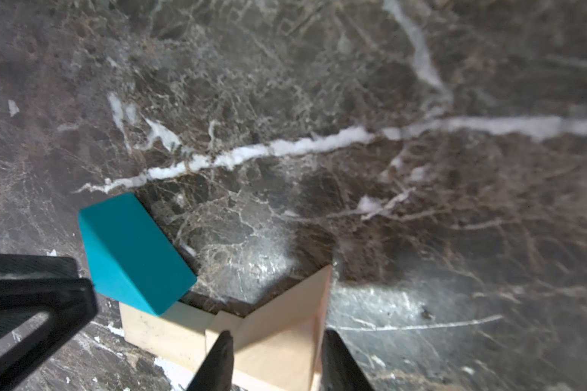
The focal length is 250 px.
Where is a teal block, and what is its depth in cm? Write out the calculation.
Position in the image: (141, 273)
Endpoints: (87, 207), (166, 309)
Span in the image = √((166 - 87)² + (309 - 207)²) = 129 px
Real span ≈ 5.7 cm
Depth = focal length × real span / span in the image = 250 × 5.7 / 129 = 11.0 cm
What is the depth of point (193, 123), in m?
0.12
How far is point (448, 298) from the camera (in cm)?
9.8
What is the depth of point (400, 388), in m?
0.12
